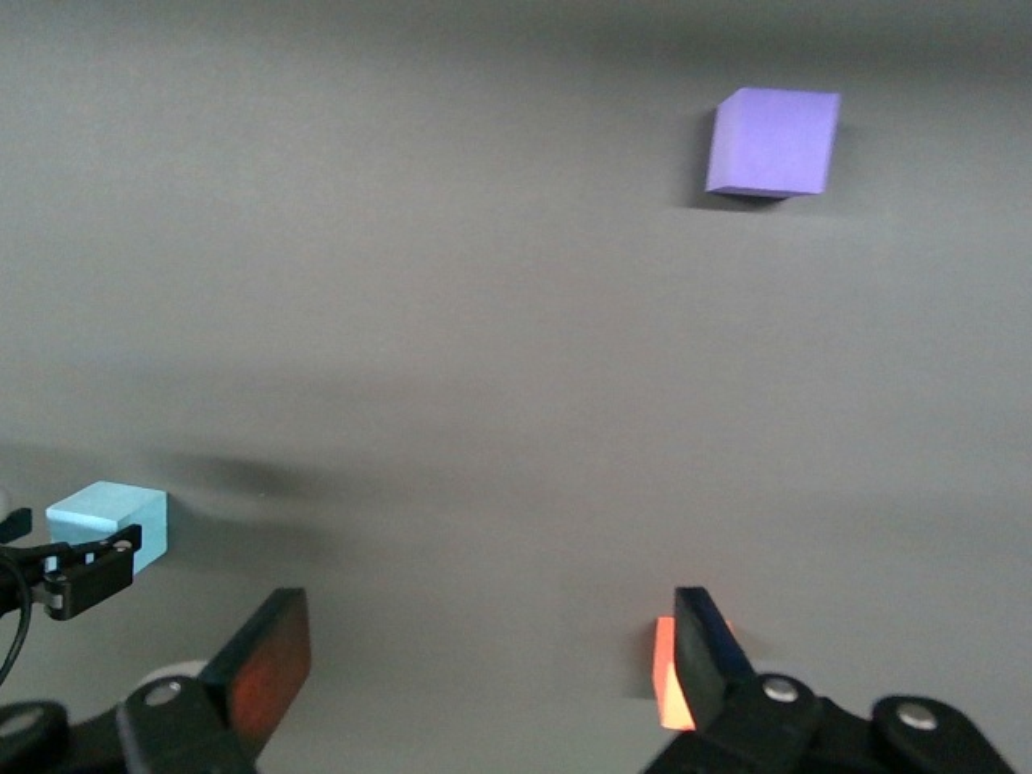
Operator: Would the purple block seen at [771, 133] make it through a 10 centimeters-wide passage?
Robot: yes
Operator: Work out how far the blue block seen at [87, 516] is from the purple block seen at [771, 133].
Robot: 57.9 centimeters
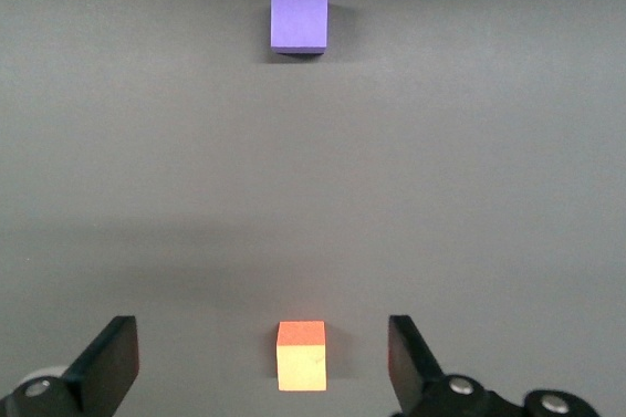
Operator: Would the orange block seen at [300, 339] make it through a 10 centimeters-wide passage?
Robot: yes
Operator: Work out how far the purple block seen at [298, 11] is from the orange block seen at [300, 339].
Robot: 39.3 centimeters
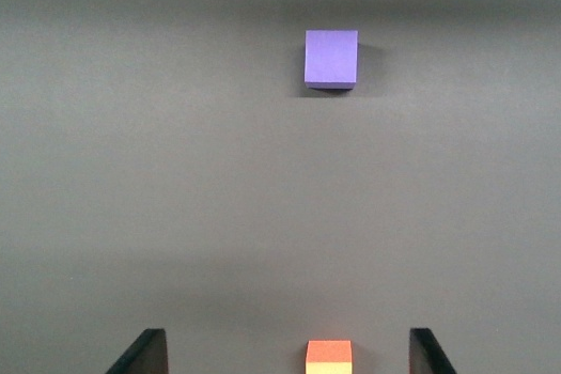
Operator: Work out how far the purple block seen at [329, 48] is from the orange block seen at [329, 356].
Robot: 39.5 centimeters
